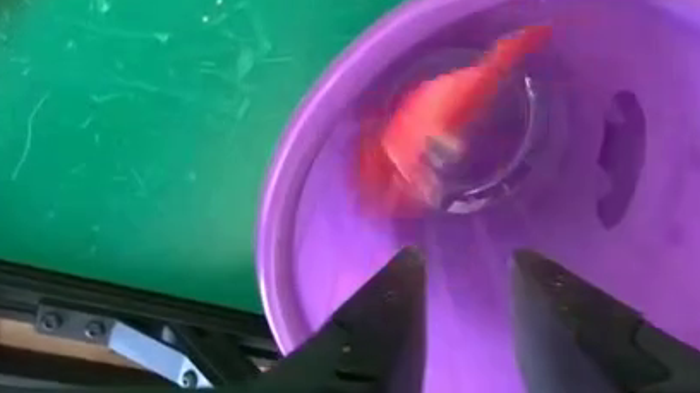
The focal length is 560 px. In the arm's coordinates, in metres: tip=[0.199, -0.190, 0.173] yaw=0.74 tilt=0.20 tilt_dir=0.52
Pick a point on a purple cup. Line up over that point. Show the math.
Purple cup: at (630, 170)
Going straight down, the gripper lands at: (372, 79)
Offset right in the image ≈ 0.095 m
Offset up in the image ≈ -0.024 m
Image right, in the arm's axes = (cos(yaw), sin(yaw)) = (cos(0.74), sin(0.74)) = (0.738, 0.674)
Image up, in the arm's axes = (-sin(yaw), cos(yaw)) = (-0.674, 0.738)
Move = offset right × image right + offset up × image up = 0.095 × (0.738, 0.674) + (-0.024) × (-0.674, 0.738) = (0.086, 0.046) m
Target = tip + move = (0.199, -0.190) + (0.086, 0.046) = (0.285, -0.144) m
Distance to move = √(0.086² + 0.046²) = 0.098 m
Lined up before the move (within 0.02 m)? 0.098 ≥ 0.02, so no
